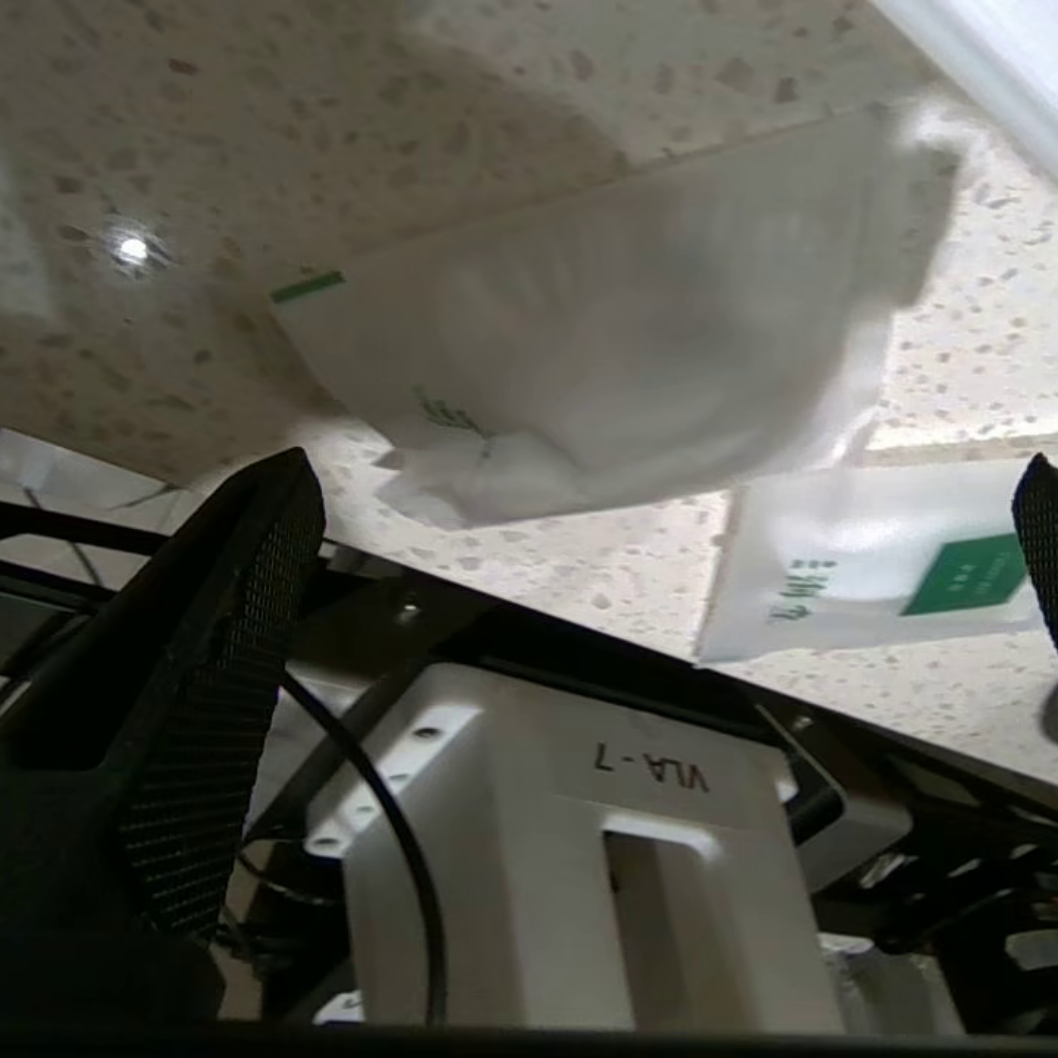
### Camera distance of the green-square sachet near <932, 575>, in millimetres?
Approximately 211 millimetres.

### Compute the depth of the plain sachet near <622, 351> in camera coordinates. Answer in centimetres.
Approximately 16.0 centimetres.

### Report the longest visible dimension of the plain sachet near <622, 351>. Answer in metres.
Approximately 0.098 metres.

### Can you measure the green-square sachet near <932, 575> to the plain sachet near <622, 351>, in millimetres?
Approximately 95 millimetres.

